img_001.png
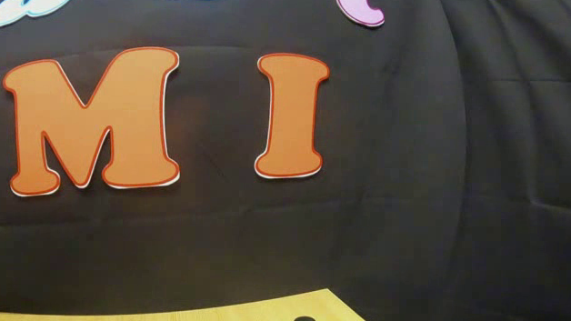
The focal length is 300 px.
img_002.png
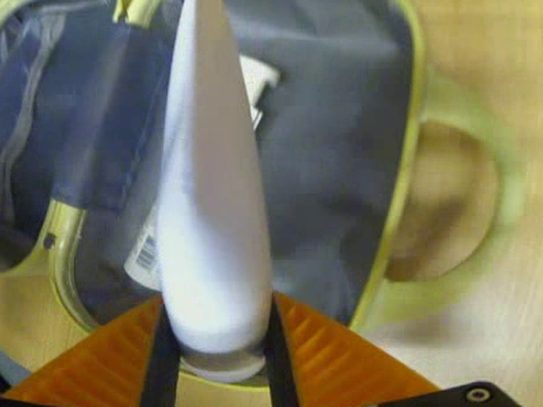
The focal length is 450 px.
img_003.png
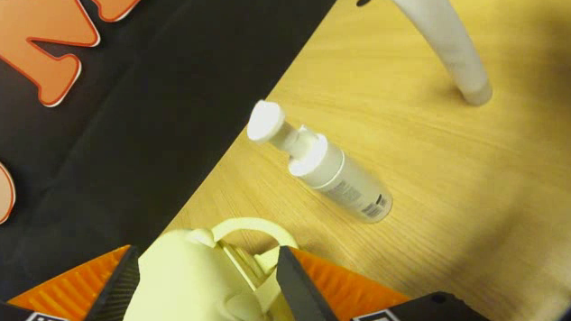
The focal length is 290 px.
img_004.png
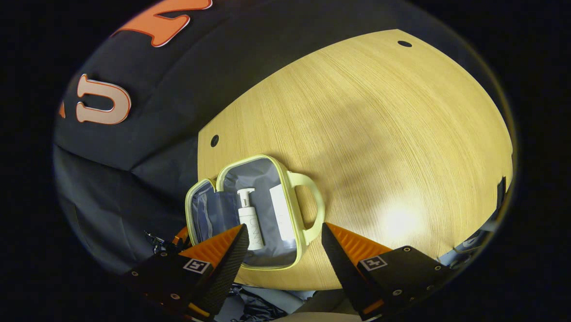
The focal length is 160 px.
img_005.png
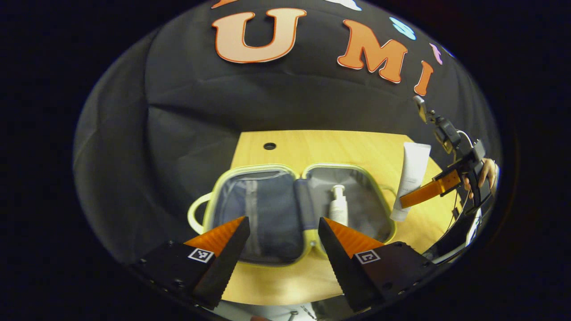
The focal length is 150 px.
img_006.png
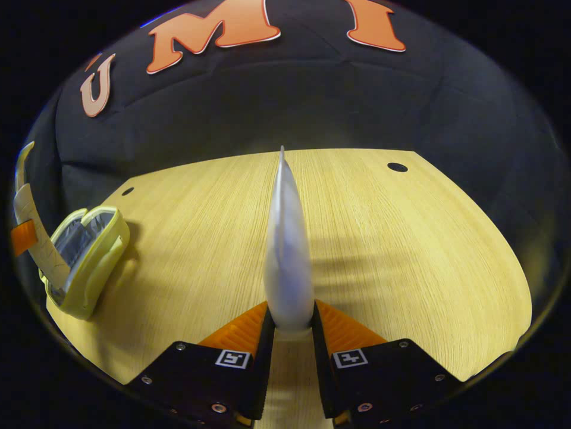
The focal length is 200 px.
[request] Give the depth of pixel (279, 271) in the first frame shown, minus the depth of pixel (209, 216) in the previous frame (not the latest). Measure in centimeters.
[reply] 38.2 centimetres
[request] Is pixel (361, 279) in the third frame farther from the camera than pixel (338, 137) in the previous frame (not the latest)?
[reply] no
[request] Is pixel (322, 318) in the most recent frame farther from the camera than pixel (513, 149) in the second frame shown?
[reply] no
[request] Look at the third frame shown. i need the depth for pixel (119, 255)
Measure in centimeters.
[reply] 12.0 centimetres
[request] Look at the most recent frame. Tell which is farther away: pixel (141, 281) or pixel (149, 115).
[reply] pixel (149, 115)
